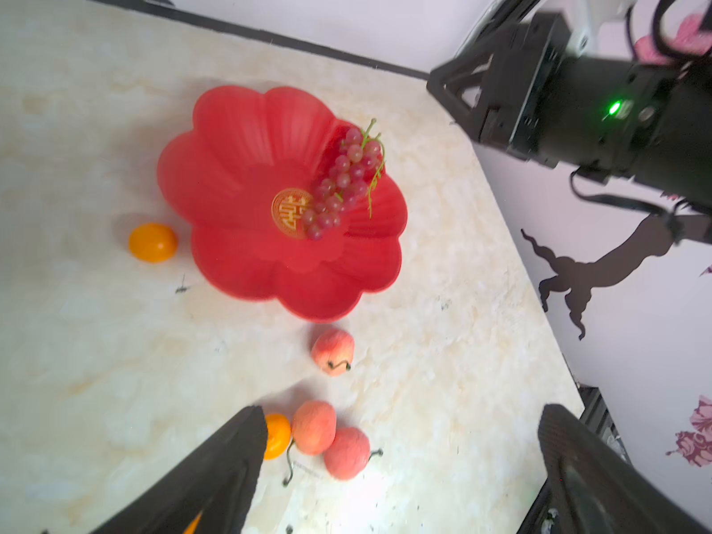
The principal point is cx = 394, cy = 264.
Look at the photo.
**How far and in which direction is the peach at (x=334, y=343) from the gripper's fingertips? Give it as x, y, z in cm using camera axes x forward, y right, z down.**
20.2, -6.4, 3.2

